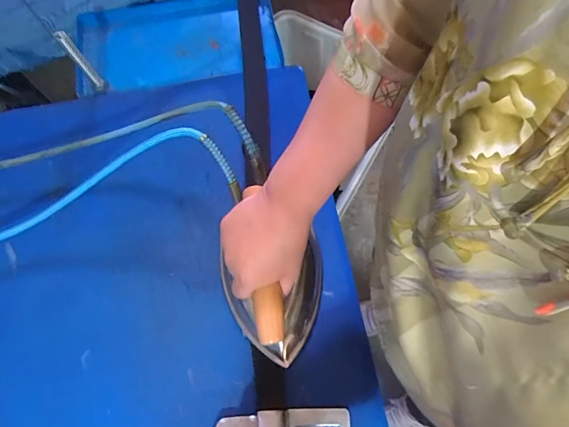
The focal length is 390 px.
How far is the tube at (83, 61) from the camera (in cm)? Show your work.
Edges: (57, 30), (104, 91)
True size: about 11.7 cm
Size in the image = sqrt((104 - 57)^2 + (91 - 30)^2) = 77 px
Distance from the camera = focal length * true size / size in the image = 390 * 11.7 / 77 = 59.3 cm
